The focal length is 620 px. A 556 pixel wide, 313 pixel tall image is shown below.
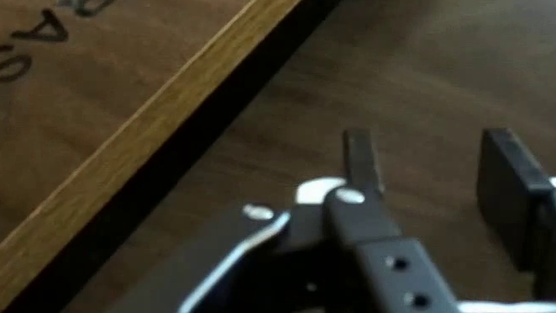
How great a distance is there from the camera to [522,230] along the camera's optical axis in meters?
0.137

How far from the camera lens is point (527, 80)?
7.34 inches

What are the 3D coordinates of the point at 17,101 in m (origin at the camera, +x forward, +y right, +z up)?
(0.185, -0.076, 0.016)

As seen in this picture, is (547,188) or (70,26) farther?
(70,26)

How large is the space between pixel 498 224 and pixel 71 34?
142mm

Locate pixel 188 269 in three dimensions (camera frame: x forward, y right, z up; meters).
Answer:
(0.105, -0.015, -0.019)

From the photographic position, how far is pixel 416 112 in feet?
0.606

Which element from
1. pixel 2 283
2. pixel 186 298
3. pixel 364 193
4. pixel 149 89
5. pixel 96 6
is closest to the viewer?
pixel 186 298

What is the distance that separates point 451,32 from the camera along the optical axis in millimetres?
204

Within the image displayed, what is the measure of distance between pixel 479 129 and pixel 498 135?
19mm

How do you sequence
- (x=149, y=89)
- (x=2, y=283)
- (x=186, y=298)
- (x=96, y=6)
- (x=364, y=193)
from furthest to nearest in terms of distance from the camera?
(x=96, y=6), (x=149, y=89), (x=2, y=283), (x=364, y=193), (x=186, y=298)

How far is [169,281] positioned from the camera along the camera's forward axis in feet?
0.337

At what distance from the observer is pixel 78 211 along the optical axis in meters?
0.173

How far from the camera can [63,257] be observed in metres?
0.182

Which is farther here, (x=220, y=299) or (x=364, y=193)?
(x=364, y=193)

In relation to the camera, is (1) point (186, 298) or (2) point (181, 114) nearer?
(1) point (186, 298)

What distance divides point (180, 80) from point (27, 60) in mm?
49

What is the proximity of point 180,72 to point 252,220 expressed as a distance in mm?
83

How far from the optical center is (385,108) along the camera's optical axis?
0.187 meters

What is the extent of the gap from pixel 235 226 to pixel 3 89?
10.7 centimetres

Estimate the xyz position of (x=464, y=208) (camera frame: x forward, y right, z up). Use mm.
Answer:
(162, 49, -14)

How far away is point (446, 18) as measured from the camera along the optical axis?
209 mm

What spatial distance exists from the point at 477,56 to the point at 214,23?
0.283ft
